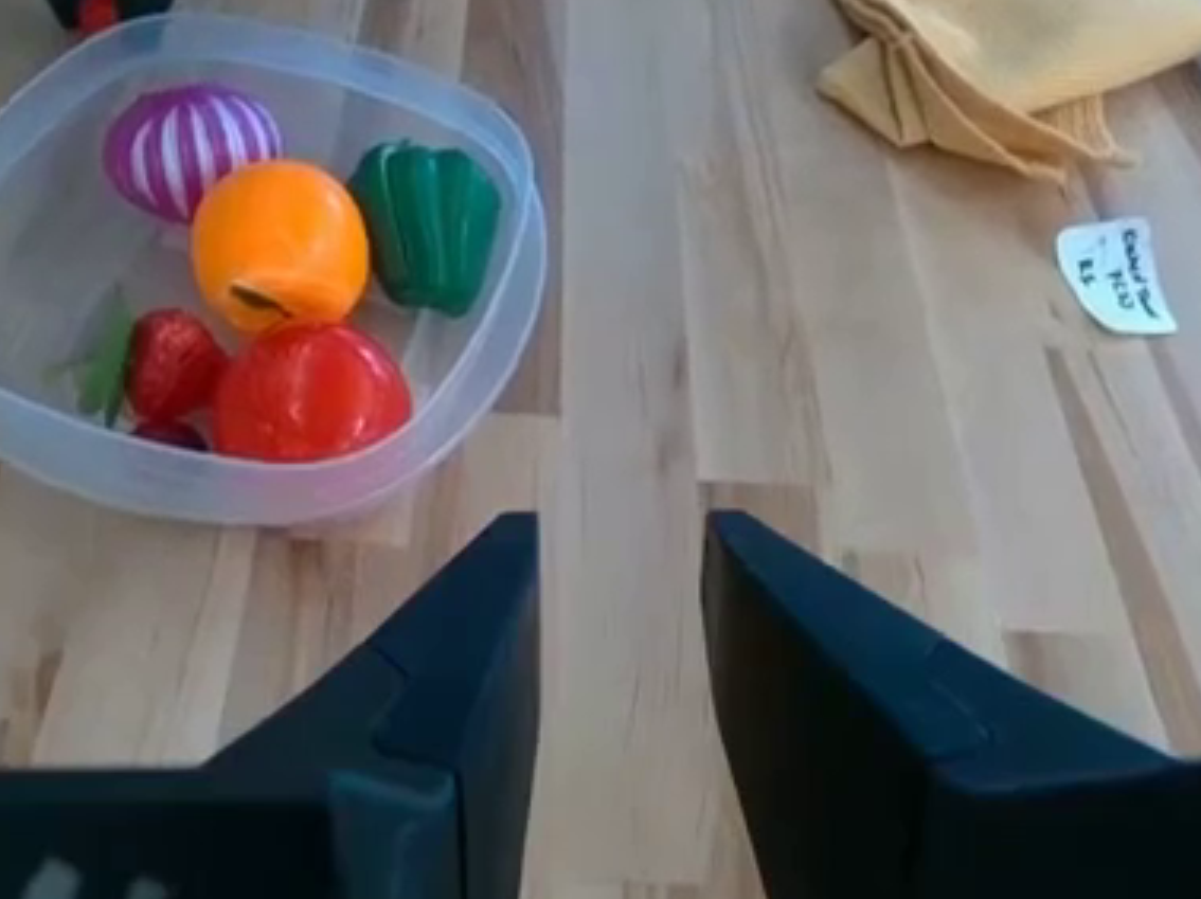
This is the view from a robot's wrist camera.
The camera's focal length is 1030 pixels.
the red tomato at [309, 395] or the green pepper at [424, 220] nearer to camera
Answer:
the red tomato
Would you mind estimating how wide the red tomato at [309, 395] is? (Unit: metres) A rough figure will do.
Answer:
0.05m
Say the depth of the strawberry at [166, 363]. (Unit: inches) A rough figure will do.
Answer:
11in
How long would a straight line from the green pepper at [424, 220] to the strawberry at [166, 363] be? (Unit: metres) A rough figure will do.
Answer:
0.09m
